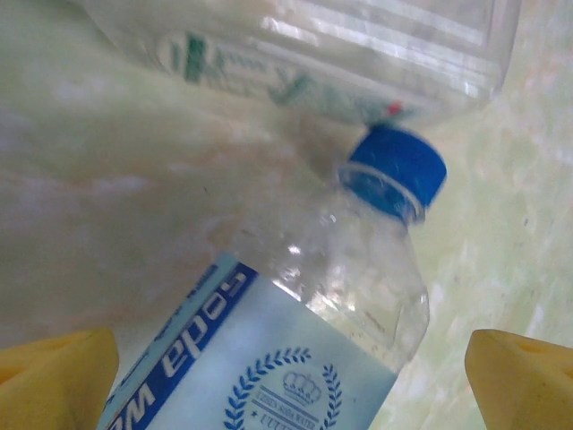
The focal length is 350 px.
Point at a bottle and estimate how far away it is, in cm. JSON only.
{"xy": [369, 63], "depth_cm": 8.5}
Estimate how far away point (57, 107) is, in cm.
10.4
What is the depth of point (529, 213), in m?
0.203
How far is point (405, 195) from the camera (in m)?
0.111
